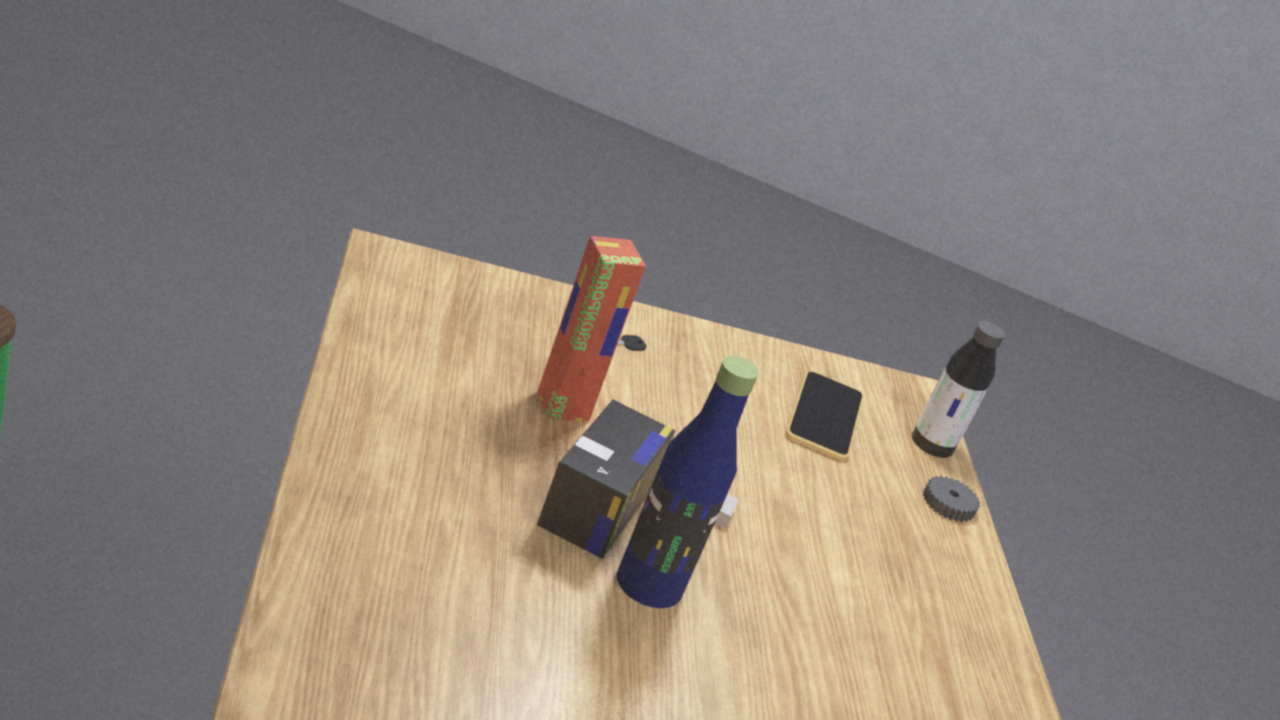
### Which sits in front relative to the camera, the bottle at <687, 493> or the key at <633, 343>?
The bottle

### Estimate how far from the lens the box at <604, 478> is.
About 1.27 m

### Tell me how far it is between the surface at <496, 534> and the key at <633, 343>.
About 0.38 m

